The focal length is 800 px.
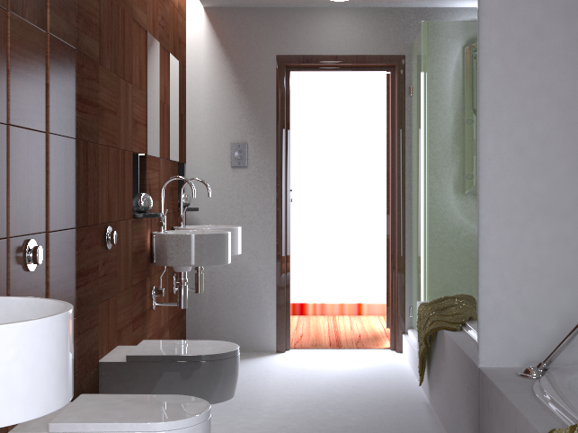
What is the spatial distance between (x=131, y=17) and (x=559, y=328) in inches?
74.6

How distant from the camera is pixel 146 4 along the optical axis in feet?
9.32

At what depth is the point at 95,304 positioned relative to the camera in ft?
9.45

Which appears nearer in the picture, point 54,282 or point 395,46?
point 54,282

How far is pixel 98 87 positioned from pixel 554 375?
185 cm

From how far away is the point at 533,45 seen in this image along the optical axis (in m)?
2.82

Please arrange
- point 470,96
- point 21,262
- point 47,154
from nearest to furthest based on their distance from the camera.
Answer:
point 21,262 < point 47,154 < point 470,96

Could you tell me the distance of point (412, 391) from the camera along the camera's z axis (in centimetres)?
285

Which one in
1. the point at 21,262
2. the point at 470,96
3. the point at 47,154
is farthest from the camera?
the point at 470,96

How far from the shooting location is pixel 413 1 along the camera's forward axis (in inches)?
111

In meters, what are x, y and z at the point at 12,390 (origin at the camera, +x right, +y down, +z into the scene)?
(-0.45, 0.28, 1.33)

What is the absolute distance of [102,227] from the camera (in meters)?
2.87

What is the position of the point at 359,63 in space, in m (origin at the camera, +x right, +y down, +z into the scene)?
(0.25, -0.55, 2.82)

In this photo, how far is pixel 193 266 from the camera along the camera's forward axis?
2.87 m

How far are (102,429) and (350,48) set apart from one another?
1.51m

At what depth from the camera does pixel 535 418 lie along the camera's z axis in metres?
2.22

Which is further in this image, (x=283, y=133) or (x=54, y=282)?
(x=283, y=133)

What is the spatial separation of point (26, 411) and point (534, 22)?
222 centimetres

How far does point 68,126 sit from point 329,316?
1129 mm

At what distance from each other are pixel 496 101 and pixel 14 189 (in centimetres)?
165

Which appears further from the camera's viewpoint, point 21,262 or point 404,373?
point 404,373

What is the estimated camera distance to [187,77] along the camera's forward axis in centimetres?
284

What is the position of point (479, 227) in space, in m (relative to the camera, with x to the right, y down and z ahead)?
(0.69, 0.04, 2.85)
